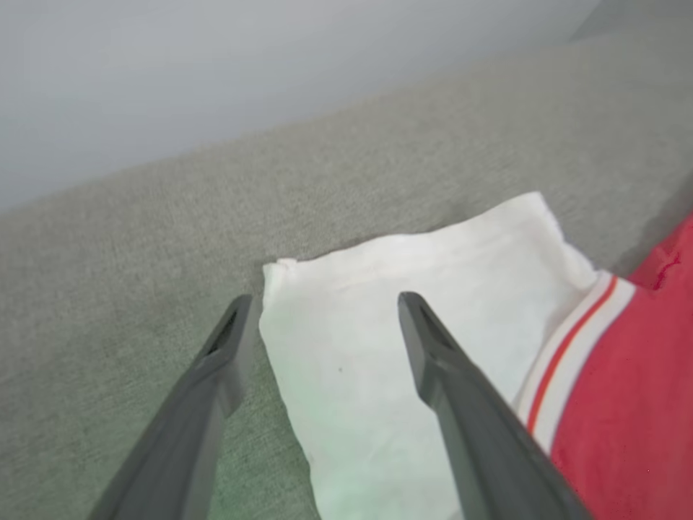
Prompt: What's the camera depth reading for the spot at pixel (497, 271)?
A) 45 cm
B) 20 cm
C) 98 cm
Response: B

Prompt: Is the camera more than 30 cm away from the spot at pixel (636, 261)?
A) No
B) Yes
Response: A

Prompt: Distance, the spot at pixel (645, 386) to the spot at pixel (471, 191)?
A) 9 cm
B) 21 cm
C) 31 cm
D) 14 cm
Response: D

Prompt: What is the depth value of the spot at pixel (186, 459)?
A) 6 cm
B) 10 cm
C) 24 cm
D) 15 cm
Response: A

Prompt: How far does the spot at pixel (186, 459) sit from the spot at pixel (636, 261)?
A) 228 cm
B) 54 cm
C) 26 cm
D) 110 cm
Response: C

